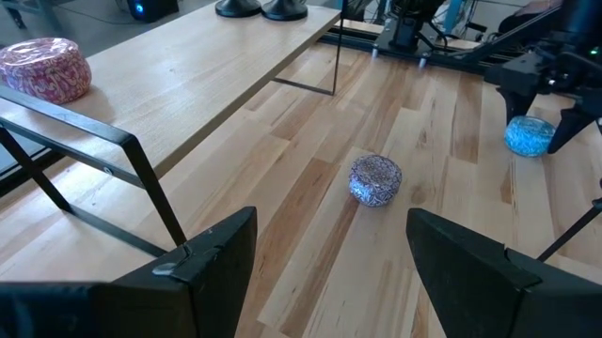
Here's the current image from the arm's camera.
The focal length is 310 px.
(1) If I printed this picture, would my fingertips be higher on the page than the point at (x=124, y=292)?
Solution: Yes.
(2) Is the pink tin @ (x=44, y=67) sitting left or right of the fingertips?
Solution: Left.
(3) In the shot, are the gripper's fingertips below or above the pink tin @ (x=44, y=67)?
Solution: Below.
